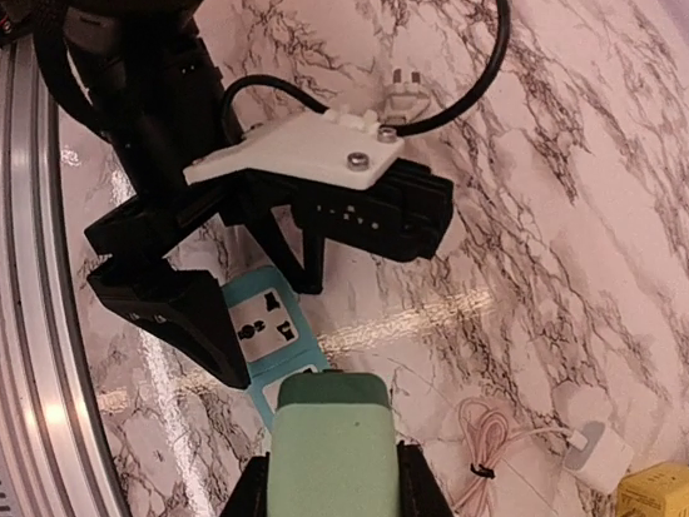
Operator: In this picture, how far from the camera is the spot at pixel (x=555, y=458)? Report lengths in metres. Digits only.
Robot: 0.272
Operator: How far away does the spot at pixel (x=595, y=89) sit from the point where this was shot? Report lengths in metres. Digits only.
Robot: 0.344
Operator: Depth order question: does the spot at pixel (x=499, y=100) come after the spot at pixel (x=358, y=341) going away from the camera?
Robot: yep
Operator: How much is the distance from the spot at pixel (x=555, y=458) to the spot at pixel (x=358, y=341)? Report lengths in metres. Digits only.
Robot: 0.176
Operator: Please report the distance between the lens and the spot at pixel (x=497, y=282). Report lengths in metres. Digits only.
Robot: 0.294
